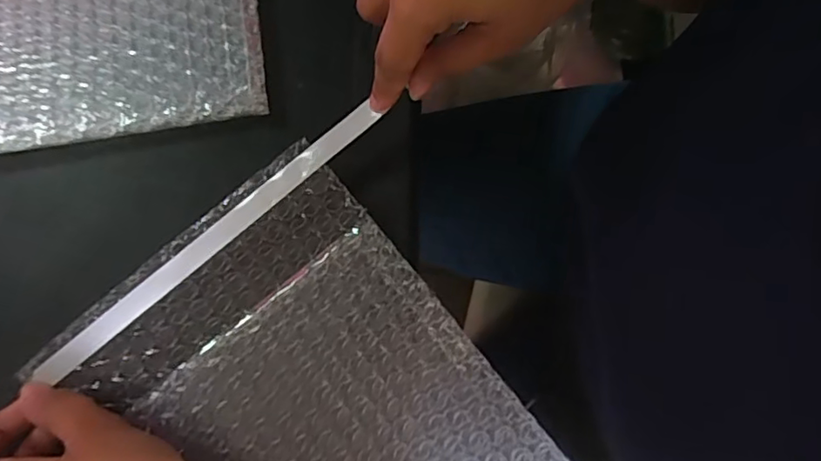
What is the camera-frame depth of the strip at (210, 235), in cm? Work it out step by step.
Opposite edges: (37, 383), (375, 111)
Physical size parallel to the image plane ~ 22.2 cm
Apparent size = sqrt((375 - 37)**2 + (383 - 111)**2) = 434 px
Focal length ~ 570 px
Depth = focal length * physical size / apparent size = 570 * 22.2 / 434 = 29.2 cm
